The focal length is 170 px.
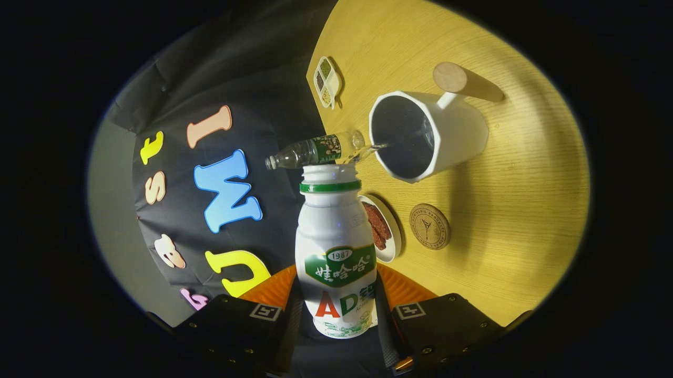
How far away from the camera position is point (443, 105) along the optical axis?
92 millimetres

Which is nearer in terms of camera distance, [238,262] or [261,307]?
[261,307]

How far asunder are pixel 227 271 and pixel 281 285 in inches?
27.34

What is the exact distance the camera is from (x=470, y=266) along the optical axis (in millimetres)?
179

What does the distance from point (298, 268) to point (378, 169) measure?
31.4 cm

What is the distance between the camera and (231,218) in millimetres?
573

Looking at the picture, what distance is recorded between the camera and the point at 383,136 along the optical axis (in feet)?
0.513

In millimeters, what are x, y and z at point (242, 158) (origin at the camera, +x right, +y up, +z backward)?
(-418, 159, -615)

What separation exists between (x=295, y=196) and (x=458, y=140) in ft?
2.087

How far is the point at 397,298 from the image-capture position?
0.077m

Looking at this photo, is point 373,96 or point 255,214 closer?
point 373,96

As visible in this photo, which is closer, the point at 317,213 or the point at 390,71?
the point at 317,213

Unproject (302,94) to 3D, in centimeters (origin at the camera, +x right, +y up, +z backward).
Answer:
(-19.8, 57.0, -71.6)

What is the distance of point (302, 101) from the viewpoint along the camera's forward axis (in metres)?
0.715

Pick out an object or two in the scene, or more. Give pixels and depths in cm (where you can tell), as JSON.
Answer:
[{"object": "white dish", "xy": [391, 231], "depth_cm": 35.2}, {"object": "small divided spice dish", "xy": [327, 81], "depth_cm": 37.0}, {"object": "white cup", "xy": [428, 134]}, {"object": "white juice bottle", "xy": [336, 236], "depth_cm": 9.1}, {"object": "round brown coaster", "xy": [429, 226], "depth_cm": 26.3}, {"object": "small clear bottle", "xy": [315, 152]}]

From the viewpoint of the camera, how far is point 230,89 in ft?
1.914

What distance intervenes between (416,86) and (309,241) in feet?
0.811

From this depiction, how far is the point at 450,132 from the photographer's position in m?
0.097
